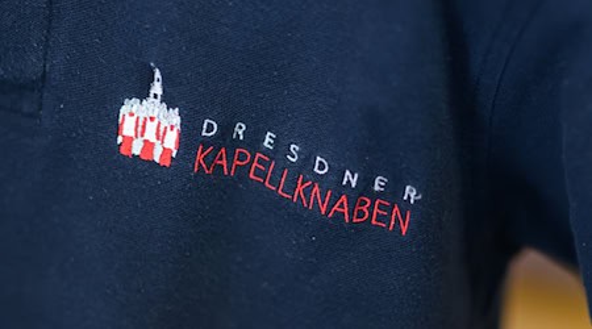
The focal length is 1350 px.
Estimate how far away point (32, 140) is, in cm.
41.5
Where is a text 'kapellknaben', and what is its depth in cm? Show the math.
Pixel: (301, 184)
Edges: (199, 145), (409, 221)
Span in pixels = sqrt((409 - 199)**2 + (221 - 145)**2) = 223 px
Actual span ~ 6.5 cm
Depth = focal length * actual span / span in pixels = 1350 * 6.5 / 223 = 39.3 cm
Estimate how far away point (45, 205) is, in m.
0.429
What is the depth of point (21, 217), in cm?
43.8
